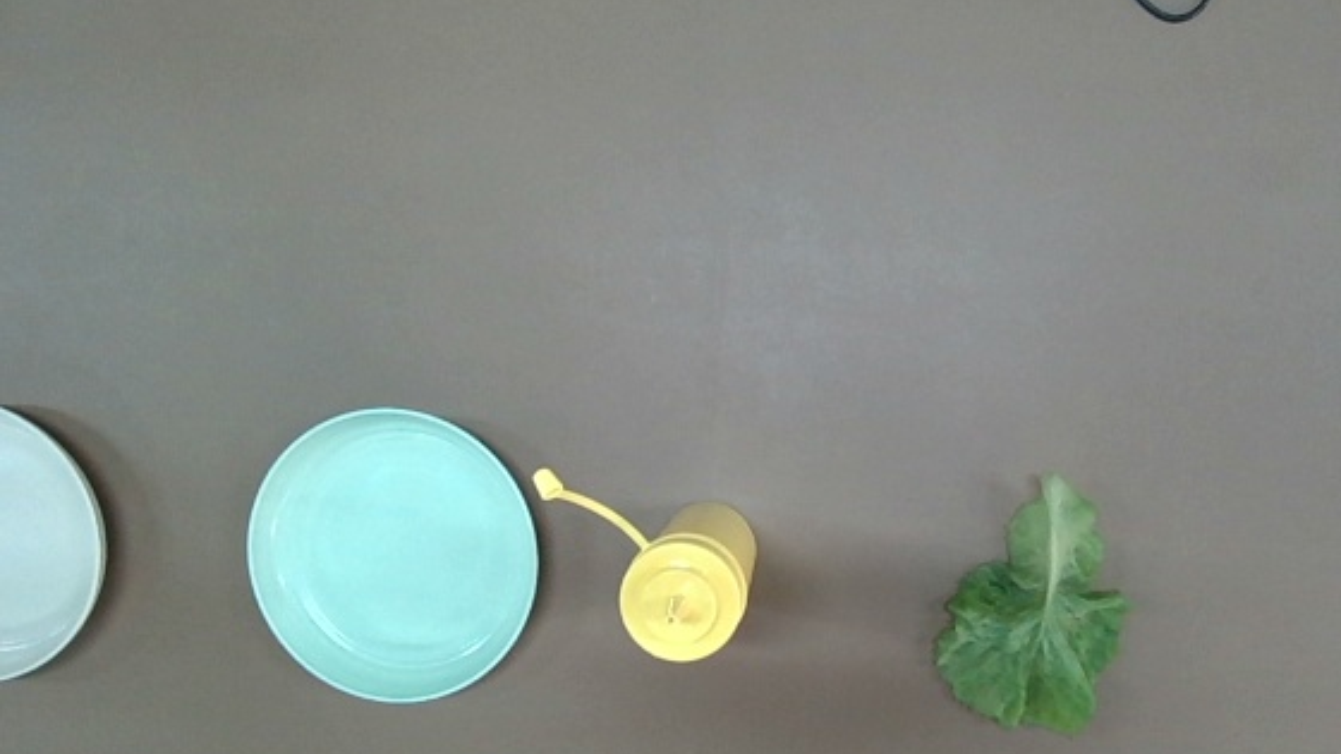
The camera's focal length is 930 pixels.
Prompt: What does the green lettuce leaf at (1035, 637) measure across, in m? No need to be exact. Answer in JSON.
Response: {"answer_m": 0.11}

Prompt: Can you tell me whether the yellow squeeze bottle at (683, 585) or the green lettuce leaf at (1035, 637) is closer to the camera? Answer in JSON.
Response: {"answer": "yellow squeeze bottle"}

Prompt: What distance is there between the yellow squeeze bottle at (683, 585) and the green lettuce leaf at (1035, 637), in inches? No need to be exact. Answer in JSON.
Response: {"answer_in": 11}

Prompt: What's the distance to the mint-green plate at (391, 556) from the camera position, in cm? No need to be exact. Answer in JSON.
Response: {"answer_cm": 63}

